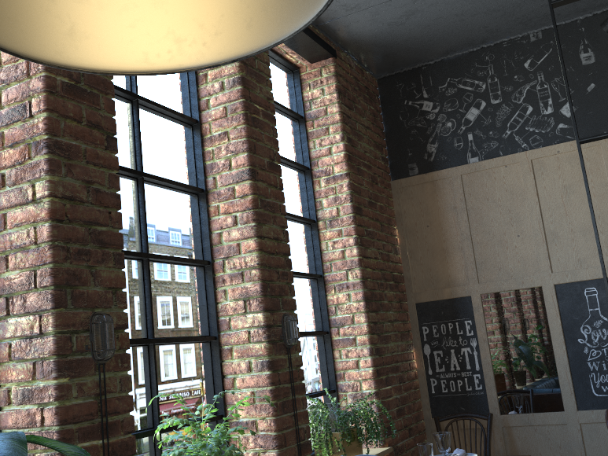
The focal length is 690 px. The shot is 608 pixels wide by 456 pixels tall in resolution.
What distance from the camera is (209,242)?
318 centimetres

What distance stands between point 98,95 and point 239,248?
108cm

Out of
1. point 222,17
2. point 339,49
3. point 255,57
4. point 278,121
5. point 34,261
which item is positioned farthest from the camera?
point 339,49

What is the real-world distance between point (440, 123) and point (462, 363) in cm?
165

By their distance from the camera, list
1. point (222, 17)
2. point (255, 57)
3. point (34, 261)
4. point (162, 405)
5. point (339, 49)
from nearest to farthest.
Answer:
1. point (222, 17)
2. point (34, 261)
3. point (162, 405)
4. point (255, 57)
5. point (339, 49)

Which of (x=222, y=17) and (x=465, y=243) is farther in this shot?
(x=465, y=243)

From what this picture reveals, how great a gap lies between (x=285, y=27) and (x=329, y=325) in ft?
10.7

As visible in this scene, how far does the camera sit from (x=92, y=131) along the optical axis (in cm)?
222

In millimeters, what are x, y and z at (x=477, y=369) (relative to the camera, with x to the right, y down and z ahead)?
(1126, 920, 4575)

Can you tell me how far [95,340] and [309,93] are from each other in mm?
2773

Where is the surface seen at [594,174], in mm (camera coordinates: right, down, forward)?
(1797, -335, 4397)

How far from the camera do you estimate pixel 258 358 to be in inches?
119

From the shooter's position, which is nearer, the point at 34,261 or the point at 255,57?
the point at 34,261

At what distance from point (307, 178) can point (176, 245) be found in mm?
1521

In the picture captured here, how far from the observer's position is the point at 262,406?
9.77 feet

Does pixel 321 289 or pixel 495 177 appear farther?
pixel 495 177

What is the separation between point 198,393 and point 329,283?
57.2 inches

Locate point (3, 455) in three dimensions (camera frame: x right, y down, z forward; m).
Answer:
(-0.63, 0.48, 1.44)

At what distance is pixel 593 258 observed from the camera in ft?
14.3

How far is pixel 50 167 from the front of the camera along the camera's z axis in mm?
2027

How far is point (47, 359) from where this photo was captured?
194 cm

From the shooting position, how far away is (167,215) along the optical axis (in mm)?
2998

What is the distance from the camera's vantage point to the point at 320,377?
13.3 ft
